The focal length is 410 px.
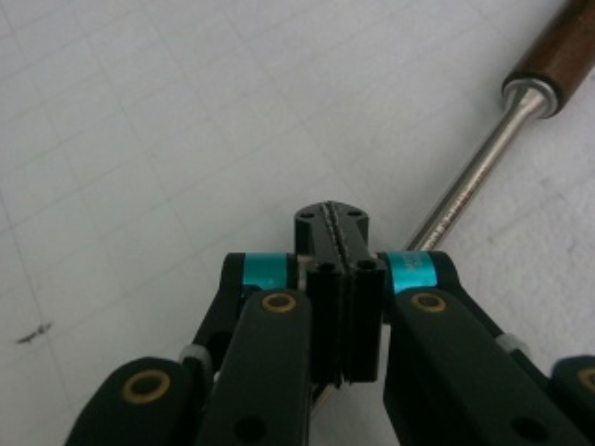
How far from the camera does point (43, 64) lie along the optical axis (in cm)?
14.6

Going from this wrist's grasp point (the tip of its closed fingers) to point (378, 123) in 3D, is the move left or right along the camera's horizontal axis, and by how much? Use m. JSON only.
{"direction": "right", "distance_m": 0.020}

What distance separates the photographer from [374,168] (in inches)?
4.78

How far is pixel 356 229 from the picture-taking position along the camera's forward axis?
0.284ft

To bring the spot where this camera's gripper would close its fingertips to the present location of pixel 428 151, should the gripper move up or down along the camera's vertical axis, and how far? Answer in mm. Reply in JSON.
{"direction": "up", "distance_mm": 28}

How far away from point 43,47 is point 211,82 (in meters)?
0.070

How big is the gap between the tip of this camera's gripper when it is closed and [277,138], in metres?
0.038

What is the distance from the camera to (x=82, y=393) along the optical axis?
107 millimetres

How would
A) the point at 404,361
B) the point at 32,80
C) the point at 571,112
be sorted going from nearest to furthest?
the point at 404,361
the point at 571,112
the point at 32,80

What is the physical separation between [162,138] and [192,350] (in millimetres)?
84

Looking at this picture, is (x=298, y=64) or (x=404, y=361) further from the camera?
(x=298, y=64)

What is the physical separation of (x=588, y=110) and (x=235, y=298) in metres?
0.118

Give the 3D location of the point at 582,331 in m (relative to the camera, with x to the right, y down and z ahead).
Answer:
(0.071, 0.027, 0.102)

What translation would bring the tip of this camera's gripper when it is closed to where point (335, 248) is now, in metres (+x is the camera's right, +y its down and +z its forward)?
(0.002, -0.001, -0.030)

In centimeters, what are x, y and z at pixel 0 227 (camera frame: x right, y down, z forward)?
(-9.5, 0.1, 12.5)

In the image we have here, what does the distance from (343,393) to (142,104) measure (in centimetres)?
11.0

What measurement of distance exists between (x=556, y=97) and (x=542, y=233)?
39mm

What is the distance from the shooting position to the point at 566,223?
0.112 m

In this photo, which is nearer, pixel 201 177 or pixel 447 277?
pixel 447 277

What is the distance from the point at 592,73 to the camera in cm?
12.6

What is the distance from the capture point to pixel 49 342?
11.2 cm

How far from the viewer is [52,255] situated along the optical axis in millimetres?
121

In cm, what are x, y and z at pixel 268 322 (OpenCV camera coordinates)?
(-0.5, 1.6, 6.5)

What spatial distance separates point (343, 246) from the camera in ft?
0.270

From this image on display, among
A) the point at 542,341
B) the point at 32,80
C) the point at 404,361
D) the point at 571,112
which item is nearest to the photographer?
the point at 404,361

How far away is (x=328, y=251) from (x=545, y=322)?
6.4cm

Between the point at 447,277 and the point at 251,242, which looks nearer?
the point at 447,277
